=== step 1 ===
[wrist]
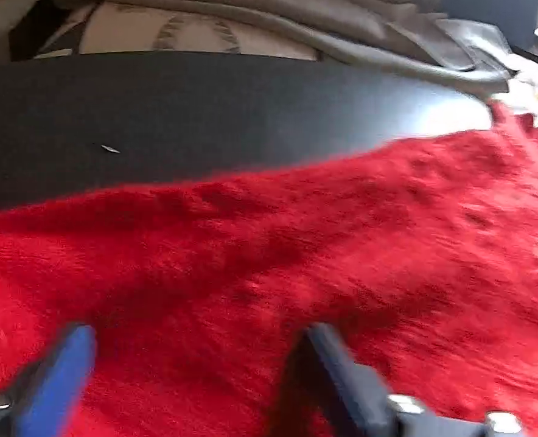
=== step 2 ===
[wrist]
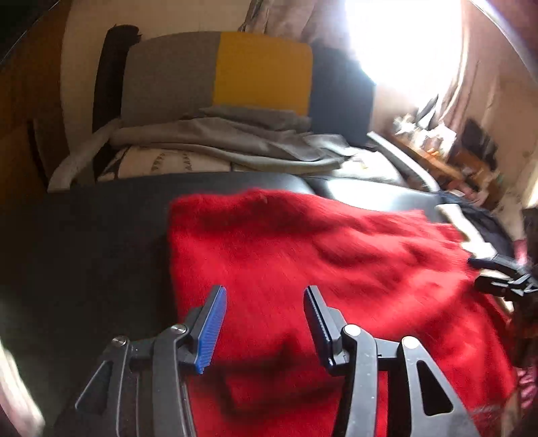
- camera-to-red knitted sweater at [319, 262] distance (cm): 17
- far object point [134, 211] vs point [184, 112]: point [184, 112]
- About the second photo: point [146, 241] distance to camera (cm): 20
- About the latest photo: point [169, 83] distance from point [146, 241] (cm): 71
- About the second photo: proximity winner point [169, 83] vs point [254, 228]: point [254, 228]
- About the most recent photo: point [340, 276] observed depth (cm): 16
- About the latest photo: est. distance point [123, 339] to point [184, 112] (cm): 80
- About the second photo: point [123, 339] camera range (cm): 7
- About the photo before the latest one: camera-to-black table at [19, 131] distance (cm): 19
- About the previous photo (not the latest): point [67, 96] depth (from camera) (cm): 22
